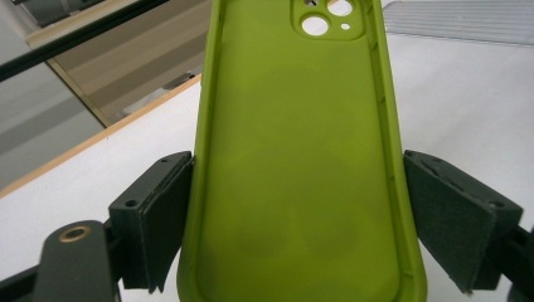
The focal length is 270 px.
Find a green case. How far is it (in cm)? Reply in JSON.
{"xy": [301, 235], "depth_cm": 8.5}
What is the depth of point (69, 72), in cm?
117.7
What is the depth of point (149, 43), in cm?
129.0
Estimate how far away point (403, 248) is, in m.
0.081
